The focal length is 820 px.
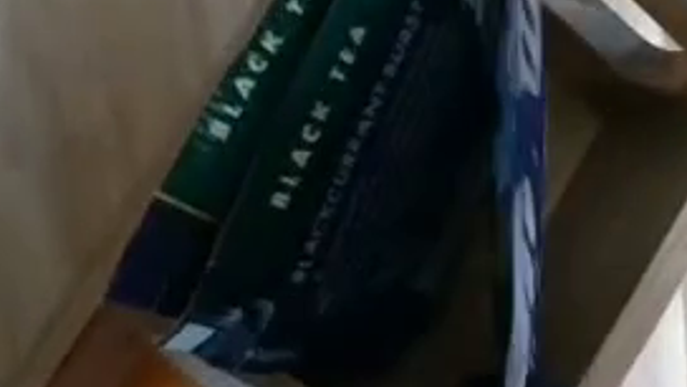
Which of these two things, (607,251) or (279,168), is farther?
(607,251)

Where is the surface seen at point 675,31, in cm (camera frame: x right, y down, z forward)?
(4.5, -2.2, 10.8)

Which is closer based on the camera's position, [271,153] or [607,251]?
[271,153]

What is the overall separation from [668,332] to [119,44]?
0.136 m

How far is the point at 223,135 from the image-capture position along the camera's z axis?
0.101m

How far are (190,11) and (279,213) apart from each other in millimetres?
61

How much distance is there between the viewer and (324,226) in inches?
4.30

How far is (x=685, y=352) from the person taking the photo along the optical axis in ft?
0.626

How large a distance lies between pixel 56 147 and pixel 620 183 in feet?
0.314

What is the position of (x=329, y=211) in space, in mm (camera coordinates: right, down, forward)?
(-1, 2, 109)

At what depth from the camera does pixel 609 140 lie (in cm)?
13.7

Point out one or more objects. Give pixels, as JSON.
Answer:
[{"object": "dark sachet", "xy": [506, 188]}]

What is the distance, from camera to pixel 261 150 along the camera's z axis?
10.2cm

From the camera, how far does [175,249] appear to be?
10.4cm

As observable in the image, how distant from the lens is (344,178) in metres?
0.107

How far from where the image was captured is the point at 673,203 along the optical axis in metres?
0.121

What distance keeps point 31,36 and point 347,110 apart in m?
0.069
